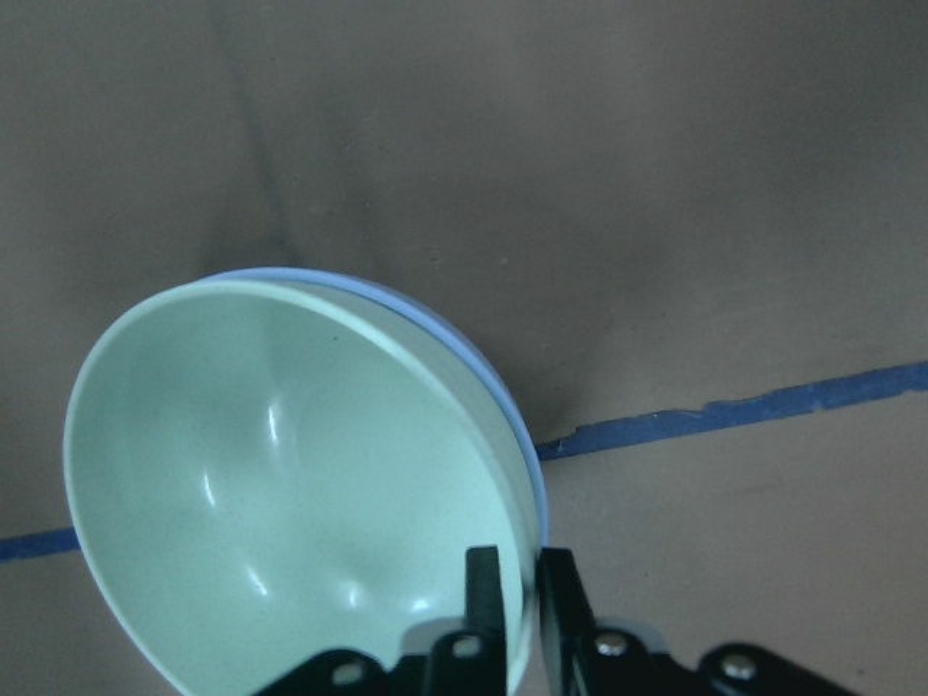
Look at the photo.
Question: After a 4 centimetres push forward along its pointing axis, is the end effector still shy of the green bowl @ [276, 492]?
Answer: Yes

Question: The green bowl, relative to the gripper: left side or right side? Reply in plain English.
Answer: To bring the tool in line with the green bowl, nudge it left.

